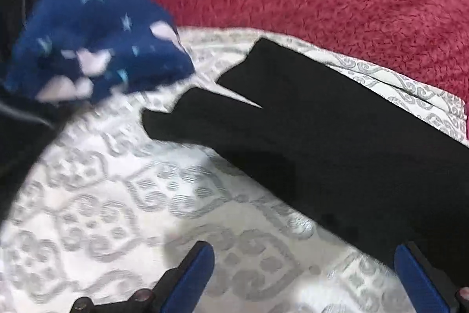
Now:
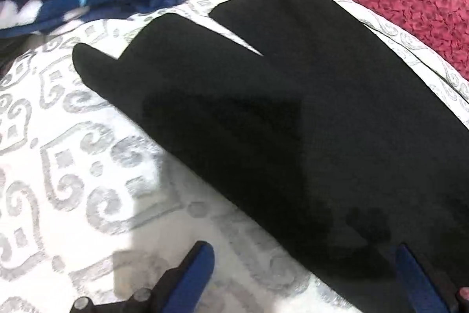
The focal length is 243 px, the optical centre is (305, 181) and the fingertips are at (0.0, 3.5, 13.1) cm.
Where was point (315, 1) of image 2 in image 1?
[288, 57]
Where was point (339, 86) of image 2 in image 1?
[316, 116]
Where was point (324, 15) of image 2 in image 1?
[297, 66]
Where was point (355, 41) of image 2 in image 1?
[322, 81]
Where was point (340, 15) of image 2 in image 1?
[309, 63]
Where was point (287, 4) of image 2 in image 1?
[269, 64]
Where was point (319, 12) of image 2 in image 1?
[292, 64]
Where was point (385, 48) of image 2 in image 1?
[346, 80]
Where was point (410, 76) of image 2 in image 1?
[371, 96]
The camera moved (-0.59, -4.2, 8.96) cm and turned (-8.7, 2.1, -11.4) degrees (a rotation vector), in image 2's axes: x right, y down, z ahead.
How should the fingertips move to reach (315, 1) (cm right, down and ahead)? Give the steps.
In image 1: (288, 57)
Lens distortion: too large to triangulate
Depth ~ 21.9 cm
Right of the camera ~ 1.1 cm
Down from the camera ~ -20.4 cm
From the fingertips = (right, down, depth) - fingertips = (1.1, -20.4, 21.9) - (0.0, 3.5, 13.1) = (1.1, -23.9, 8.8) cm
Would closing now pinch that exact spot? no
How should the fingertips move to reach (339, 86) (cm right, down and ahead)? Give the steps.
In image 1: (316, 116)
Lens distortion: too large to triangulate
Depth ~ 19.3 cm
Right of the camera ~ 2.9 cm
Down from the camera ~ -8.1 cm
From the fingertips = (right, down, depth) - fingertips = (2.9, -8.1, 19.3) - (0.0, 3.5, 13.1) = (2.9, -11.6, 6.2) cm
Would closing now pinch that exact spot? no
